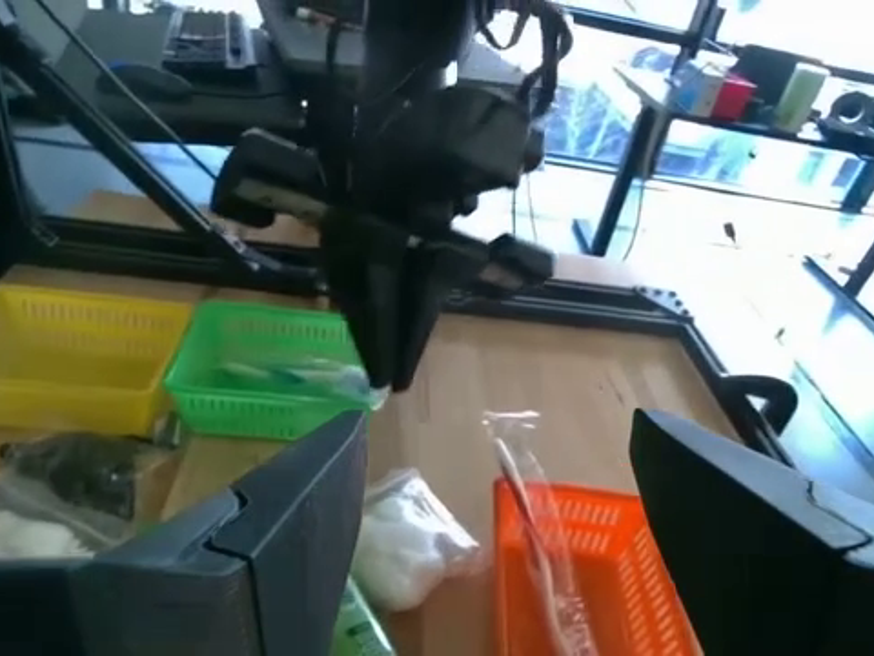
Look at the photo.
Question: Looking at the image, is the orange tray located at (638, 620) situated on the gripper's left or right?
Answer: right

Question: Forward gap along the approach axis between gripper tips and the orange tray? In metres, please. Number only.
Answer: 0.188

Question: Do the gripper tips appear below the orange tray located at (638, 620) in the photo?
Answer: no

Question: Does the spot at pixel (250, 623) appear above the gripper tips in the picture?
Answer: no

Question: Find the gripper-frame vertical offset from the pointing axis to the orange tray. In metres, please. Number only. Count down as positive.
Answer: +0.250

